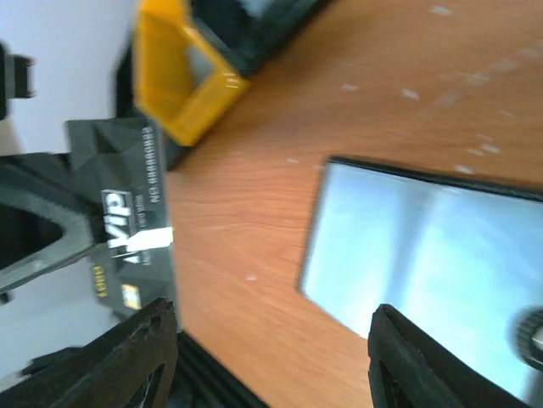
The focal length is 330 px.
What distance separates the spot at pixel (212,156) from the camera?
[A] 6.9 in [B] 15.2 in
[B]

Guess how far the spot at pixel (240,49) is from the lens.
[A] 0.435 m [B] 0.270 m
[B]

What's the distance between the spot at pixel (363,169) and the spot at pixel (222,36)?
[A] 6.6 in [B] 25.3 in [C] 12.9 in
[A]

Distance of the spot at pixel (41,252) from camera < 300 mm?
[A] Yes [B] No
[A]

